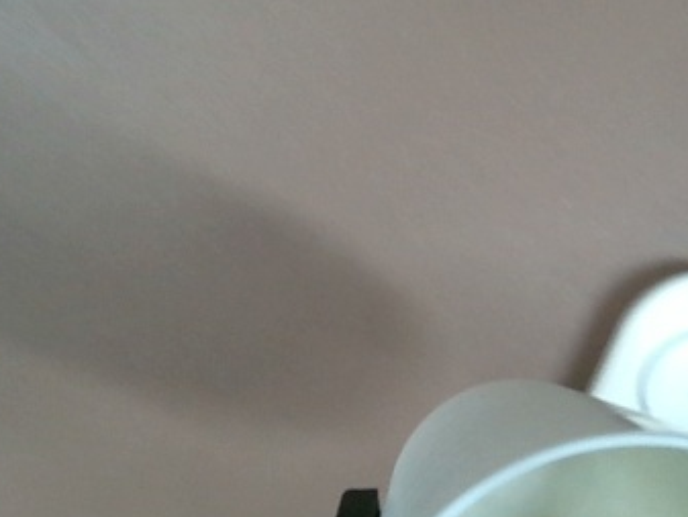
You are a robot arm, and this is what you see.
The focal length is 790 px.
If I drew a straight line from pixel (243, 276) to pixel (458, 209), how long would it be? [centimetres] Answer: 7.3 centimetres
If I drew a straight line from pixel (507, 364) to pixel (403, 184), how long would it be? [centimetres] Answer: 7.0 centimetres
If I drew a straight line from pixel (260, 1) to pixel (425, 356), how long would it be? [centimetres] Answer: 12.6 centimetres
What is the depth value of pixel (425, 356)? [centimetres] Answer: 26.4 centimetres
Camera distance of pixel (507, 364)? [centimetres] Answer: 26.5 centimetres
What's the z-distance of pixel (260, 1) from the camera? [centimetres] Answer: 25.4 centimetres
